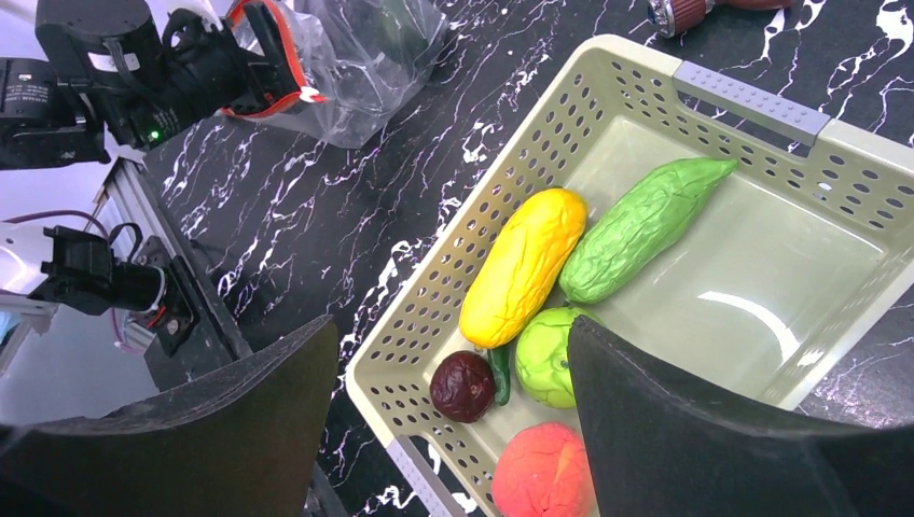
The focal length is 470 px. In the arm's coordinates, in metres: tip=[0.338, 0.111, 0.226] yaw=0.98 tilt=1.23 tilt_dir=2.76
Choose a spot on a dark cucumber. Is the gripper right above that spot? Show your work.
Dark cucumber: pixel (496, 354)
Where the gripper would land: (604, 366)
Error right in the picture ≈ -0.067 m
Error up in the picture ≈ 0.010 m
Picture right, in the arm's axes = (cos(yaw), sin(yaw)) = (cos(0.98), sin(0.98)) = (0.557, 0.830)
Picture up, in the arm's axes = (-sin(yaw), cos(yaw)) = (-0.830, 0.557)
Move = error right · picture right + error up · picture up = -0.067 · (0.557, 0.830) + 0.010 · (-0.830, 0.557) = (-0.046, -0.050) m
Goal = tip + move = (0.338, 0.111) + (-0.046, -0.050) = (0.292, 0.061) m
Length of the move = √((-0.046)² + (-0.050)²) = 0.068 m
Lined up (within 0.02 m)? 0.068 ≥ 0.02, so no
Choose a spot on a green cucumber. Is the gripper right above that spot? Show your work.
Green cucumber: pixel (649, 220)
Where the gripper would land: (604, 366)
Error right in the picture ≈ 0.046 m
Error up in the picture ≈ 0.084 m
Picture right, in the arm's axes = (cos(yaw), sin(yaw)) = (cos(0.98), sin(0.98)) = (0.557, 0.830)
Picture up, in the arm's axes = (-sin(yaw), cos(yaw)) = (-0.830, 0.557)
Move = error right · picture right + error up · picture up = 0.046 · (0.557, 0.830) + 0.084 · (-0.830, 0.557) = (-0.044, 0.085) m
Goal = tip + move = (0.338, 0.111) + (-0.044, 0.085) = (0.294, 0.196) m
Length of the move = √((-0.044)² + 0.085²) = 0.096 m
Lined up (within 0.02 m)? 0.096 ≥ 0.02, so no
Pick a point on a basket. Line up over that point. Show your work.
Basket: pixel (757, 301)
Where the gripper would land: (604, 366)
Error right in the picture ≈ 0.098 m
Error up in the picture ≈ 0.034 m
Picture right, in the arm's axes = (cos(yaw), sin(yaw)) = (cos(0.98), sin(0.98)) = (0.557, 0.830)
Picture up, in the arm's axes = (-sin(yaw), cos(yaw)) = (-0.830, 0.557)
Move = error right · picture right + error up · picture up = 0.098 · (0.557, 0.830) + 0.034 · (-0.830, 0.557) = (0.026, 0.100) m
Goal = tip + move = (0.338, 0.111) + (0.026, 0.100) = (0.364, 0.211) m
Length of the move = √(0.026² + 0.100²) = 0.103 m
Lined up before moving (within 0.02 m)? 0.103 ≥ 0.02, so no
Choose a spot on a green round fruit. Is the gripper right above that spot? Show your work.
Green round fruit: pixel (541, 355)
Where the gripper would land: (604, 366)
Error right in the picture ≈ -0.022 m
Error up in the picture ≈ 0.004 m
Picture right, in the arm's axes = (cos(yaw), sin(yaw)) = (cos(0.98), sin(0.98)) = (0.557, 0.830)
Picture up, in the arm's axes = (-sin(yaw), cos(yaw)) = (-0.830, 0.557)
Move = error right · picture right + error up · picture up = -0.022 · (0.557, 0.830) + 0.004 · (-0.830, 0.557) = (-0.016, -0.016) m
Goal = tip + move = (0.338, 0.111) + (-0.016, -0.016) = (0.322, 0.095) m
Length of the move = √((-0.016)² + (-0.016)²) = 0.023 m
Lined up (within 0.02 m)? 0.023 ≥ 0.02, so no
